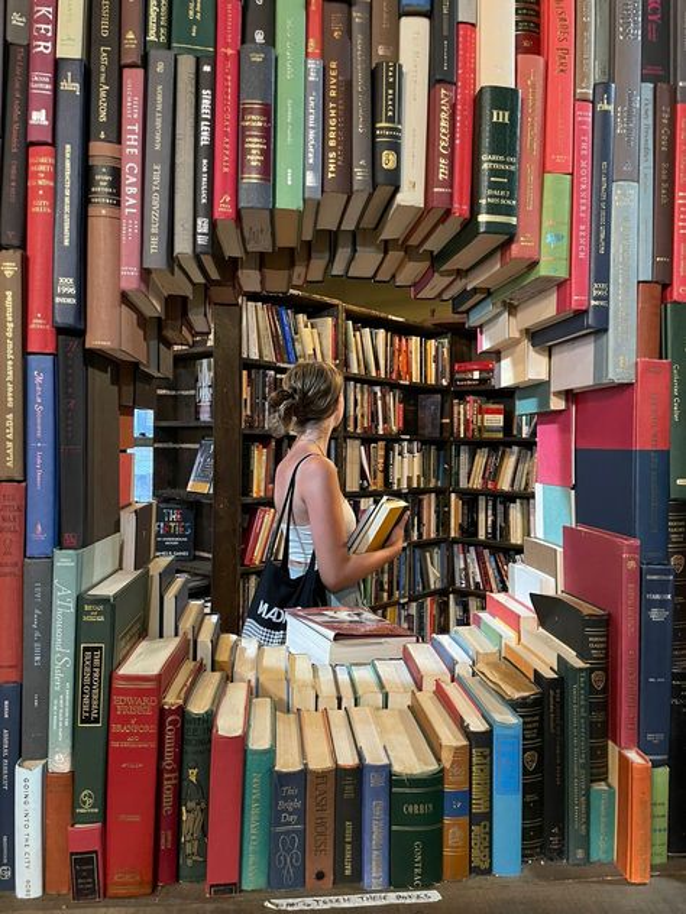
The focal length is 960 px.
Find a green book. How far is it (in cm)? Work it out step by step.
Position in the image: (94, 673)
Edge pixels: (77, 823), (117, 571)
Span in pixels = √((117 − 77)² + (823 − 571)²) = 255 px
Real span ≈ 24.4 cm
Distance = focal length × real span / span in pixels = 960 × 24.4 / 255 = 91.9 cm
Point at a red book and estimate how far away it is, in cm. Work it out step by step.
Position in the image: (135, 764)
Edge pixels: (120, 897), (146, 639)
Span in pixels = √((146 − 120)² + (897 − 639)²) = 259 px
Real span ≈ 24.3 cm
Distance = focal length × real span / span in pixels = 960 × 24.3 / 259 = 90.1 cm
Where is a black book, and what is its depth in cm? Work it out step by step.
Position in the image: (70, 195)
Edge pixels: (67, 329), (70, 62)
Span in pixels = √((70 − 67)² + (329 − 62)²) = 267 px
Real span ≈ 26.0 cm
Distance = focal length × real span / span in pixels = 960 × 26.0 / 267 = 93.5 cm
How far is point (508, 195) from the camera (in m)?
0.980
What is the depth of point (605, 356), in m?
0.985
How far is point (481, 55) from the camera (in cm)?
98.8
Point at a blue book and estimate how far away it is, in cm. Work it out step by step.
Position in the image: (41, 457)
Edge pixels: (41, 356), (41, 557)
Span in pixels = 557 − 356 = 201 px
Real span ≈ 19.5 cm
Distance = focal length × real span / span in pixels = 960 × 19.5 / 201 = 93.1 cm
